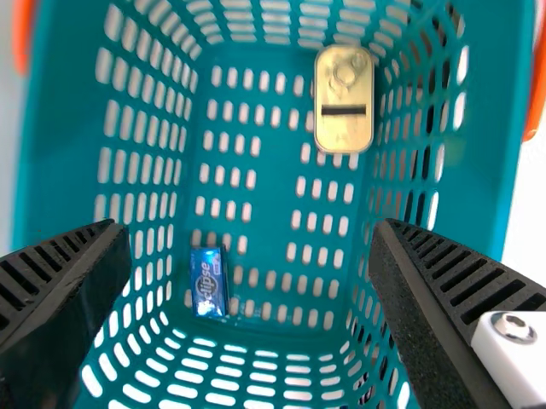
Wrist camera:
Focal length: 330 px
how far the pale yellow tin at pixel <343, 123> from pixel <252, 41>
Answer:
Best guess: 12.8 centimetres.
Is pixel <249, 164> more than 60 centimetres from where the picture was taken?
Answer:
no
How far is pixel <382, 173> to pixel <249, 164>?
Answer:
About 14.4 centimetres apart.
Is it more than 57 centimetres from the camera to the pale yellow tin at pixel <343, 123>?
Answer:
no
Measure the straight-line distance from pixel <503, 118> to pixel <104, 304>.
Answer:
About 19.7 centimetres.
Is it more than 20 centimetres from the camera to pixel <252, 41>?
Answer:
yes
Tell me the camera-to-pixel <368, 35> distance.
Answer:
I'd say 29.7 centimetres.
